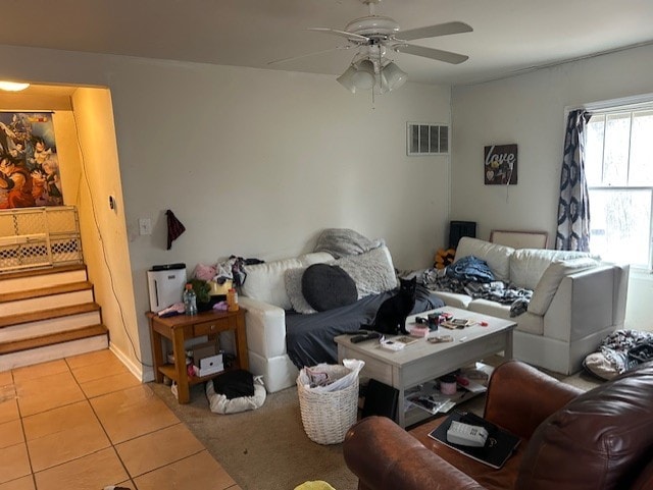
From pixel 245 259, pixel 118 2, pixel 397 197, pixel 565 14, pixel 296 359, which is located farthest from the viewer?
pixel 397 197

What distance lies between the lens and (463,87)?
5.14m

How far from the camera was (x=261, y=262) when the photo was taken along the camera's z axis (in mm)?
4035

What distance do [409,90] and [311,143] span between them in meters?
1.36

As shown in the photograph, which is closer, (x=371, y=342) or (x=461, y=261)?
(x=371, y=342)

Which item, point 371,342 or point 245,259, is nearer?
point 371,342

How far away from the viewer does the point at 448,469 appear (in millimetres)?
1495

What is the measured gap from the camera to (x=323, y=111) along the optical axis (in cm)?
437

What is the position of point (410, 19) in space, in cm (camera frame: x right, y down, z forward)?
(50, -133, 280)

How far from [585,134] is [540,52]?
35.8 inches

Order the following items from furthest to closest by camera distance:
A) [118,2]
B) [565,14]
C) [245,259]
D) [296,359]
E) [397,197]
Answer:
[397,197]
[245,259]
[296,359]
[565,14]
[118,2]

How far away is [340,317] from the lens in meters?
3.62

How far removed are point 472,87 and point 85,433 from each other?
4668 millimetres

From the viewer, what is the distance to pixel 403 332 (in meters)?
3.03

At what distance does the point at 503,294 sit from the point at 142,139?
312 centimetres

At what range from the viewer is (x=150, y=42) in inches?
119

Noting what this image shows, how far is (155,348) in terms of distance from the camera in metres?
3.58

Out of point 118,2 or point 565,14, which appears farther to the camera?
point 565,14

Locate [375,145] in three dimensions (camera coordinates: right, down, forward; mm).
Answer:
(497, -1004, 4777)

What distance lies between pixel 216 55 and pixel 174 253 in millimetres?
1504

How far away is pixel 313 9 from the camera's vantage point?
2.53m

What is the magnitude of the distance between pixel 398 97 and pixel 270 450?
11.9 ft

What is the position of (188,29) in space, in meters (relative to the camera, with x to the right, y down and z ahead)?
(-0.81, -1.27, 2.80)
